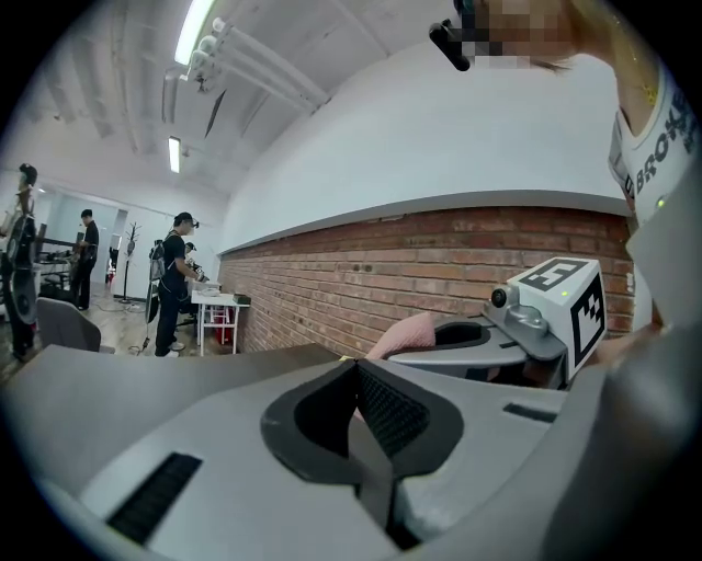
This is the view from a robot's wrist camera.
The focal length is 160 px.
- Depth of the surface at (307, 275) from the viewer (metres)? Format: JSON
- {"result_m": 1.04}
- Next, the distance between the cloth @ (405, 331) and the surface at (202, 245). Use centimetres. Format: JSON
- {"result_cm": 504}
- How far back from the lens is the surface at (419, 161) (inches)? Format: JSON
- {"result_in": 20}
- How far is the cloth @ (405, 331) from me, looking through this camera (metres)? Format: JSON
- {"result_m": 0.13}
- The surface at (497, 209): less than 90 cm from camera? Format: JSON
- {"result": true}
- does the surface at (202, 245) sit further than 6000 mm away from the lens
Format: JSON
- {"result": false}
